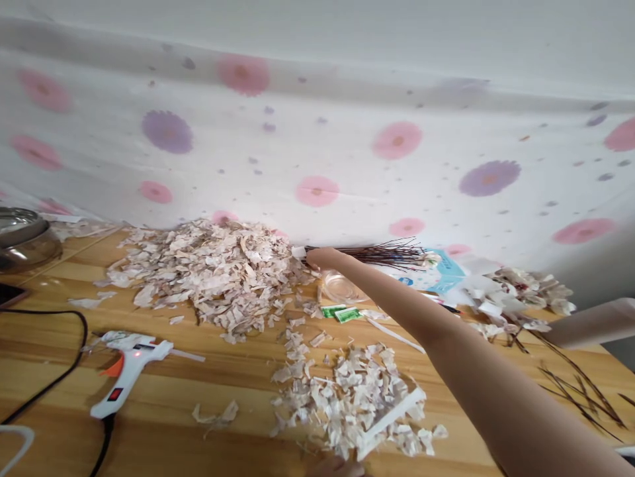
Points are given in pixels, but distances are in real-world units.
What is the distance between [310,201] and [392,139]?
21.2 centimetres

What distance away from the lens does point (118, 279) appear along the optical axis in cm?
40.6

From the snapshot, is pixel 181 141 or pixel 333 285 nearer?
pixel 181 141

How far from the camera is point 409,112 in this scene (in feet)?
1.107

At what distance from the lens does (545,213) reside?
493mm

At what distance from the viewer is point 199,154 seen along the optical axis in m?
0.389

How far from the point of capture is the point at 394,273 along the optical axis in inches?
19.75

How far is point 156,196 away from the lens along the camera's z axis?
470mm

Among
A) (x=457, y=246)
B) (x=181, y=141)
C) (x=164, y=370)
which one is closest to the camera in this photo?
(x=164, y=370)

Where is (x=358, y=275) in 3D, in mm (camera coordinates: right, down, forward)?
(69, 85, 376)

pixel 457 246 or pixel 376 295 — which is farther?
pixel 457 246

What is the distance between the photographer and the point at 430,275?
501mm

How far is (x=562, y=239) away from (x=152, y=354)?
35.66 inches

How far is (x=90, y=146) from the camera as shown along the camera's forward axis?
1.218 feet

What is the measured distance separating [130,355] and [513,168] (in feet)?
2.482

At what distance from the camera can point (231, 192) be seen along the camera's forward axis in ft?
1.509

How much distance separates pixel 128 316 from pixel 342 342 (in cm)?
39.4

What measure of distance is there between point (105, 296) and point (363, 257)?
54.9cm

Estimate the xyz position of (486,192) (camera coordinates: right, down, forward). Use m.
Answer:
(0.339, -0.125, 0.453)

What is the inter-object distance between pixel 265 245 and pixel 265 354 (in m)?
0.279

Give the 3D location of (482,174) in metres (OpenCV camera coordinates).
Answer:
(0.308, -0.161, 0.422)

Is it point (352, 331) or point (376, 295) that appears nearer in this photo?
point (376, 295)

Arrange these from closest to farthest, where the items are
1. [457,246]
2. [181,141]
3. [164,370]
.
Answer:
[164,370]
[181,141]
[457,246]
